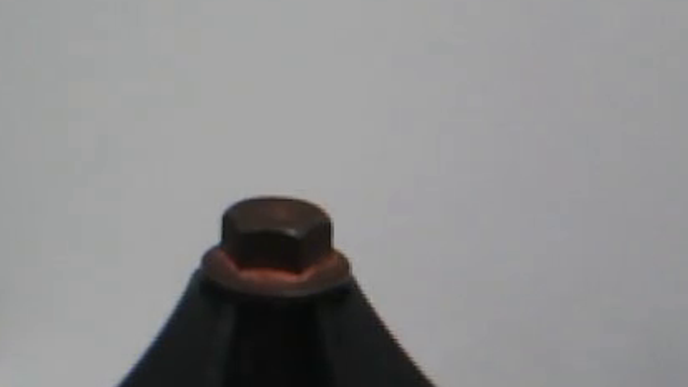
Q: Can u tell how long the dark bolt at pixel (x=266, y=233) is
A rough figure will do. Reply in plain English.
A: Approximately 15 mm.
